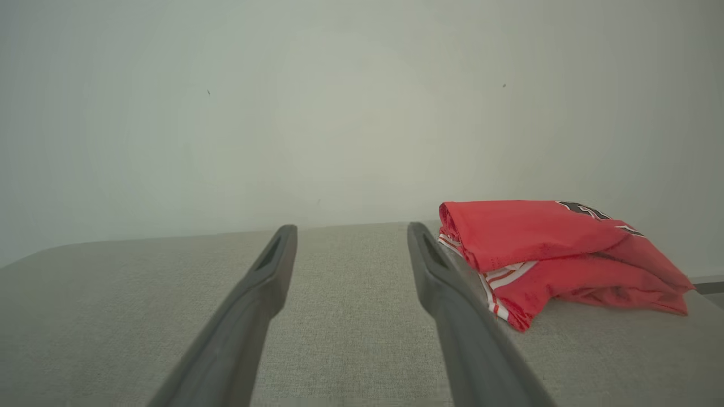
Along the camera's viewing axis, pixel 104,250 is 444 mm out.
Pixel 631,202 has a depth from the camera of 602 mm.
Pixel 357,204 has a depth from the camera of 626 mm.
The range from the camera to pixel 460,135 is 563 mm.
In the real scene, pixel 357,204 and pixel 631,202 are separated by 613 mm, point to point.
